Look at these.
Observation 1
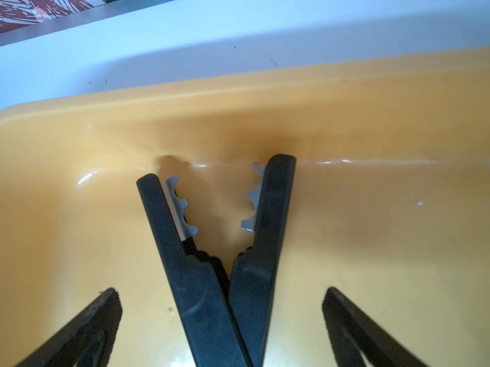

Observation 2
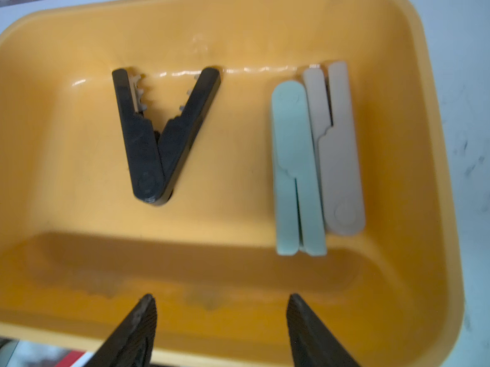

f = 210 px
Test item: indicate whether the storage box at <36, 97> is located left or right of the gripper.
Left
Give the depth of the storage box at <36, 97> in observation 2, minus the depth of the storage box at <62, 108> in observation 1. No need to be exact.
12 cm
